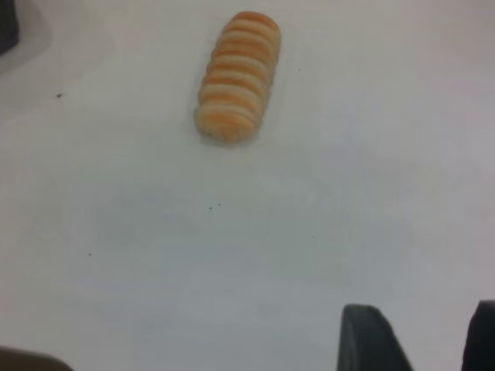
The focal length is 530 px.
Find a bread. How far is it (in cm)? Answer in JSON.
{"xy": [233, 97], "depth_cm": 47.4}
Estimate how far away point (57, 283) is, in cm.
43.7
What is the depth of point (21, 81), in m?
0.527
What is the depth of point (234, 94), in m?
0.476
